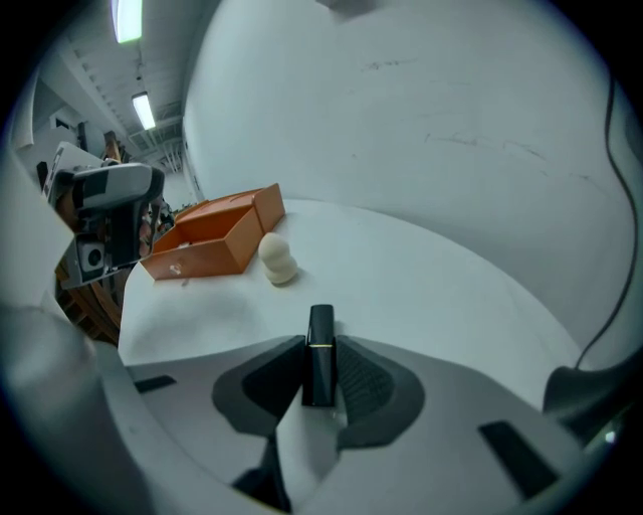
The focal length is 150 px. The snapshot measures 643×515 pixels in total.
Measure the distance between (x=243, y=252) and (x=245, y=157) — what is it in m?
0.731

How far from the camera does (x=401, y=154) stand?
0.240 metres

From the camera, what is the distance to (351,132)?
27.9cm

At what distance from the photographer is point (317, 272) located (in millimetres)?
190

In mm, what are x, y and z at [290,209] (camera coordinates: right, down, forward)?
(-92, -143, 419)

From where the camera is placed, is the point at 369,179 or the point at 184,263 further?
the point at 369,179

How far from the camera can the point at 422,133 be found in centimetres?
19.3

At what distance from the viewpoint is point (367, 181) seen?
320 millimetres

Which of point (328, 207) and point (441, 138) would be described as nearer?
point (441, 138)

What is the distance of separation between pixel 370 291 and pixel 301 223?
221mm

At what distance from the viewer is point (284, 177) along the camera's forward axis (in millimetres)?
512

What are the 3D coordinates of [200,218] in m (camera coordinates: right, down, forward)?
(-0.266, -0.089, 0.271)

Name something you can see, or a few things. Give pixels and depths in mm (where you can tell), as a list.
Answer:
- black lipstick (319,363)
- beige makeup sponge (276,259): 157 mm
- open orange box (205,241)
- white table (433,303): 131 mm

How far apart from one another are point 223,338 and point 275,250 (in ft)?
0.342

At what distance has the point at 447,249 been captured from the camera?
0.638 feet

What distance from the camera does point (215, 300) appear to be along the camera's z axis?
0.545 ft

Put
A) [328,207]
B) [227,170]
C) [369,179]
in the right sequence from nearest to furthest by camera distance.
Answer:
[369,179] < [328,207] < [227,170]

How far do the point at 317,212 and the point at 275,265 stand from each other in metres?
0.245
